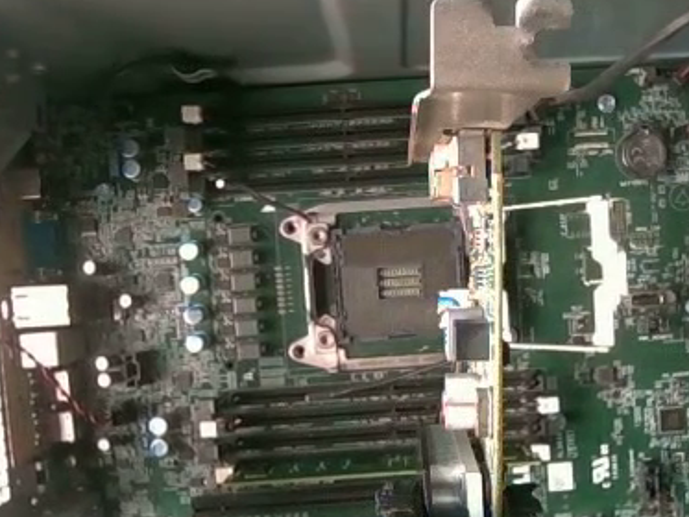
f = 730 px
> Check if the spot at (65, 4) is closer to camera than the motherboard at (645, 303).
yep
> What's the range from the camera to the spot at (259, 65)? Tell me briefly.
The spot at (259, 65) sits about 31.8 centimeters away.
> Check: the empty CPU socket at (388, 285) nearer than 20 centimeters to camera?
nope
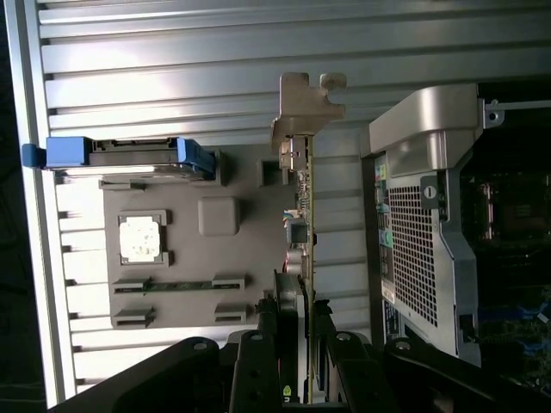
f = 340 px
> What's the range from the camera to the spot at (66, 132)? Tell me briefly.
The spot at (66, 132) sits about 39.3 centimeters away.
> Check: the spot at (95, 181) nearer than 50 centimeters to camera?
yep
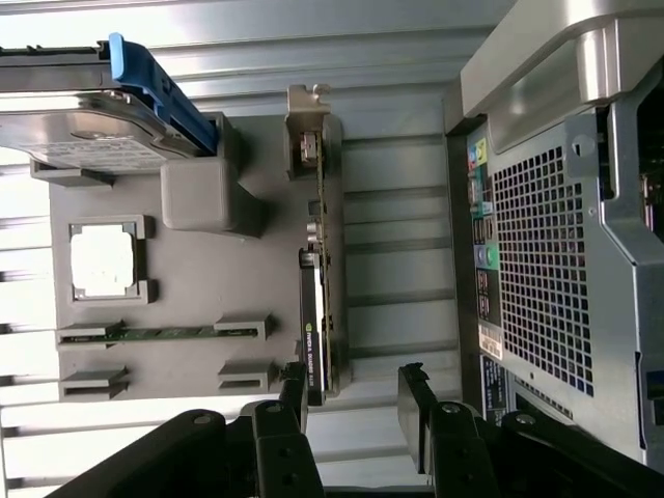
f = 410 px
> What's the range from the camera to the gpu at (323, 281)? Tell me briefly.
The gpu at (323, 281) sits about 23.0 centimeters away.
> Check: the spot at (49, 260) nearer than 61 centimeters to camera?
yep
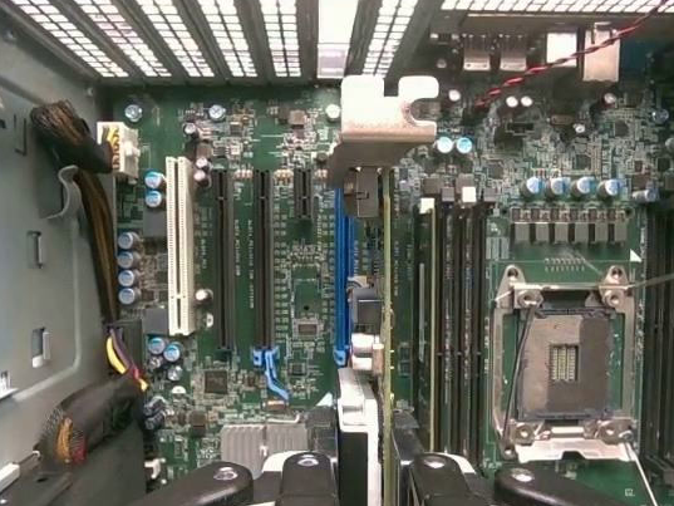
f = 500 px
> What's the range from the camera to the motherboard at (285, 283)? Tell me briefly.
The motherboard at (285, 283) sits about 25.3 centimeters away.
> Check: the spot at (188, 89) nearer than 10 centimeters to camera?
nope
